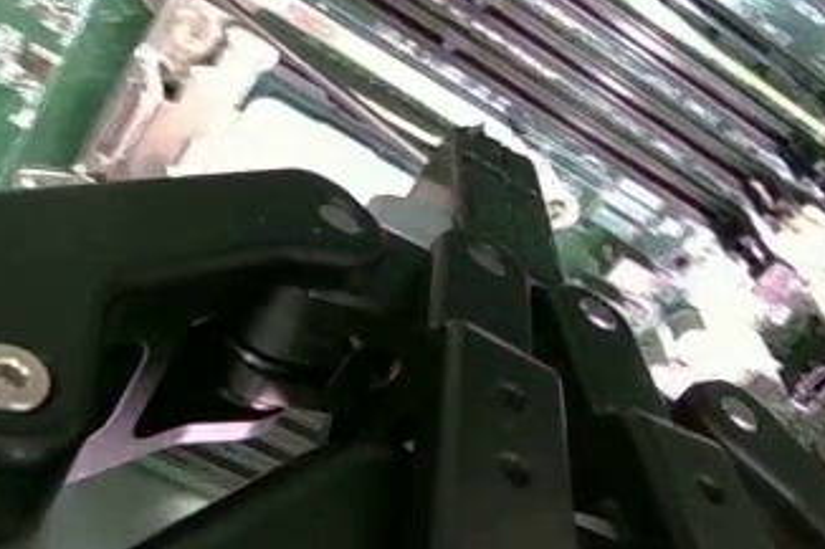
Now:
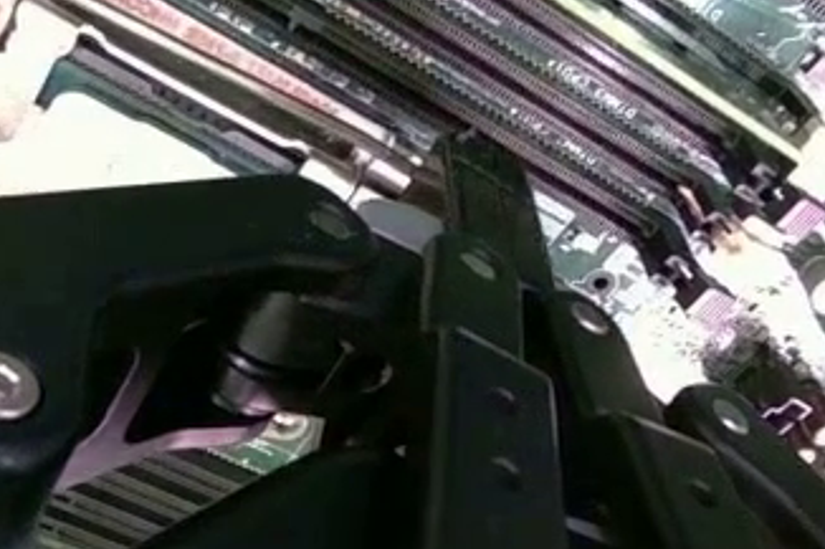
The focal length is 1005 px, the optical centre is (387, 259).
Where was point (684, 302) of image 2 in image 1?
[754, 275]
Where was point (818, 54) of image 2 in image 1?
out of view
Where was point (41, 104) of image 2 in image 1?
[239, 107]
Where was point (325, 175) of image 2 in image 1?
hidden
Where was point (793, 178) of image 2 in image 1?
out of view
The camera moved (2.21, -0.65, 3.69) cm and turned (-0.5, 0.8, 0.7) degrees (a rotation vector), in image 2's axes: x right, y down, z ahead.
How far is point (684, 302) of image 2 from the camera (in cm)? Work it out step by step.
Same point in image 1: (754, 275)
Lens distortion: small
With the camera's turn undone = (754, 275) rotated by (0.5, -0.8, -0.7) degrees = (738, 262)
Disparity in x = 738 - 684 = 54 px
Pixels from centre = 738 - 387 = 351 px
Depth = (focal length * move right - pixels from centre * move ahead) / disparity = (1005 * 2.21 - 351 * 3.69) / 54 = (2221.05 - 1295.19) / 54 = 925.86 / 54 = 17.1 cm
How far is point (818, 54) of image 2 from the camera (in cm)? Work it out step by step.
Same point in image 1: out of view, so can't triangulate
Estimated depth ≈ 15.8 cm
